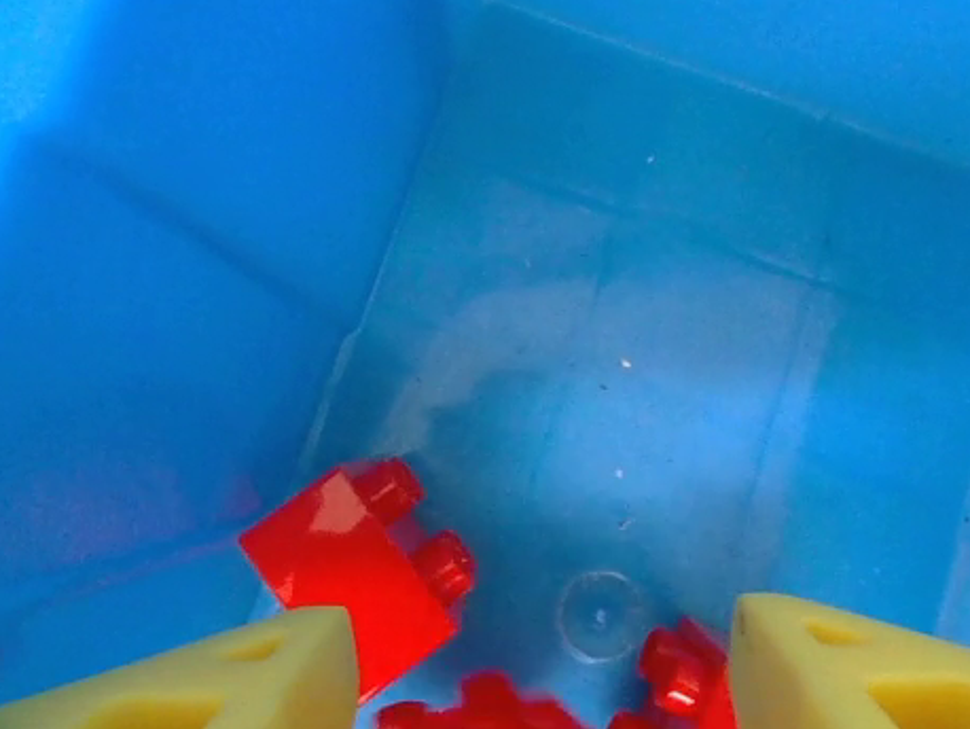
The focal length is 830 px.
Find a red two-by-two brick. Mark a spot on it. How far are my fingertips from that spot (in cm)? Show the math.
Where the fingertips would meet: pixel (541, 640), depth ≈ 9.3 cm
Red two-by-two brick: pixel (329, 549), depth ≈ 12.9 cm
Forward = object depth - fingertip depth = 12.9 - 9.3 = 3.6 cm
Right of the fingertips ≈ -3.3 cm
Down from the fingertips ≈ -0.1 cm
Distance = sqrt(forward^2 + right^2 + down^2) = sqrt(3.6^2 + (-3.3)^2 + (-0.1)^2) = 4.9 cm
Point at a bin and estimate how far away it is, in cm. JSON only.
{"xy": [714, 187], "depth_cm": 17.0}
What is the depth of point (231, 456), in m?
0.12
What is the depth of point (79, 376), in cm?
7.8
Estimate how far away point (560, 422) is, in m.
0.16
